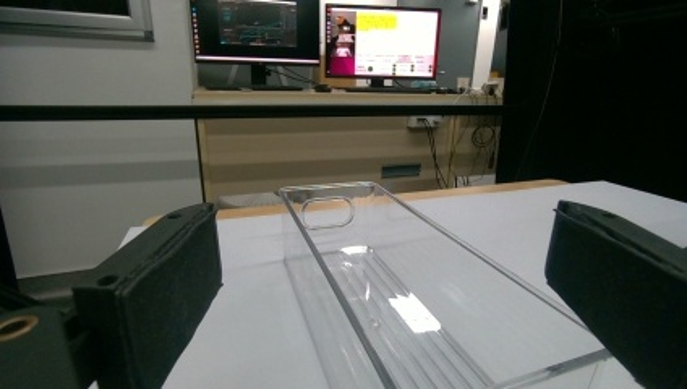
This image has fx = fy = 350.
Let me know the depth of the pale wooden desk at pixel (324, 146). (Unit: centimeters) About 158.5cm.
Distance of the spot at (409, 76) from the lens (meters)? The camera is 1.941m from the spot at (409, 76).
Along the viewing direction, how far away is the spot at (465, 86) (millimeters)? About 2037mm.
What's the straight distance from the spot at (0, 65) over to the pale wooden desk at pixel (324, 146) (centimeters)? Approximately 112.7cm.
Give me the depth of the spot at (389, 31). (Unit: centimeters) I'd say 184.4cm.
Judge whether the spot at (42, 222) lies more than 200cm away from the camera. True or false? false
